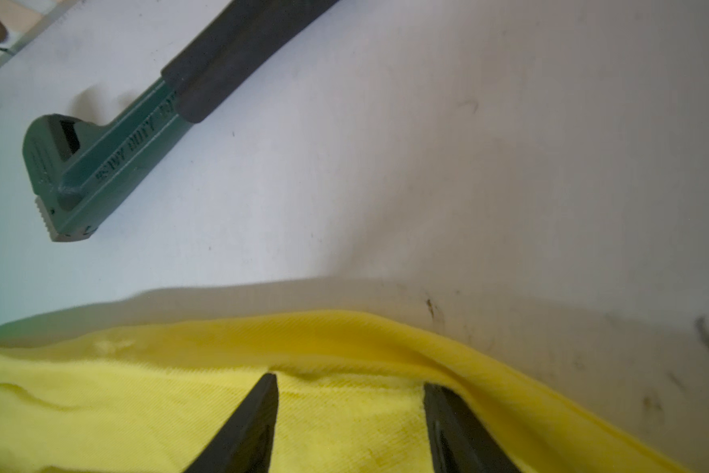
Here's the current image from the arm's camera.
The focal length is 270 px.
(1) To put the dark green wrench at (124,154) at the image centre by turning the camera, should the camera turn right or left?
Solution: left
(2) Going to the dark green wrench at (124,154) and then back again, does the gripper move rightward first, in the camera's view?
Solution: no
